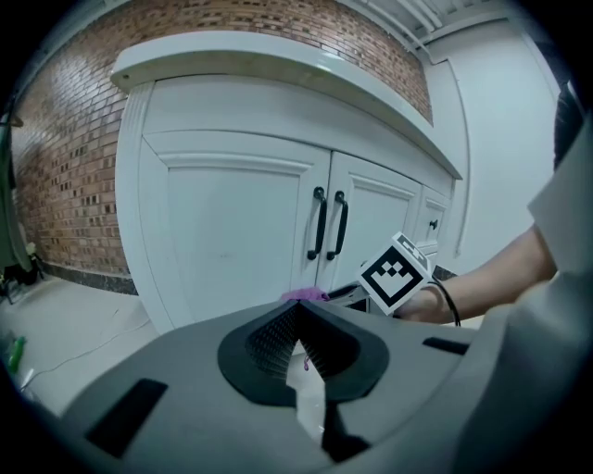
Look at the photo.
The spot at (261, 209): less than 10 in from camera?
1: Yes 2: No
1: Yes
Of the spot at (297, 180) and the spot at (376, 245), which has the smaller depth?
1: the spot at (376, 245) 2: the spot at (297, 180)
2: the spot at (297, 180)
Which is nearest the camera out of the spot at (340, 168) and the spot at (212, 156)?
1: the spot at (340, 168) 2: the spot at (212, 156)
2: the spot at (212, 156)
Which has the larger distance to the camera, the spot at (401, 195) or the spot at (180, 324)?
1: the spot at (401, 195) 2: the spot at (180, 324)
1: the spot at (401, 195)
In three-dimensional space, how far apart are the spot at (180, 324) and the spot at (376, 245)?
1: 50.0 in 2: 29.5 in 3: 84.6 in 4: 17.4 in
4: 17.4 in
Between the spot at (261, 209) and the spot at (340, 168), what's the distance?
1: 10.4 in 2: 5.6 in
2: 5.6 in
